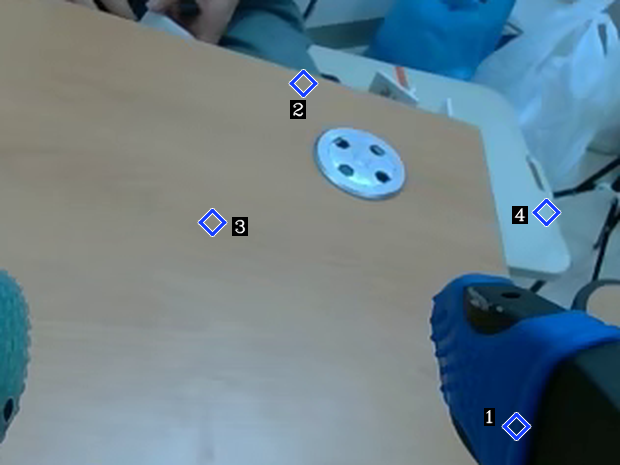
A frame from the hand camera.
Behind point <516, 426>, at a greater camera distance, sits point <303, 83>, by 57.9 cm.
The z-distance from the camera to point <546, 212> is 134.4 cm.
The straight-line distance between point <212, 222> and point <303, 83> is 20.9 cm.
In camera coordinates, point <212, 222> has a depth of 52.6 cm.
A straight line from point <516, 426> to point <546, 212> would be 129.8 cm long.
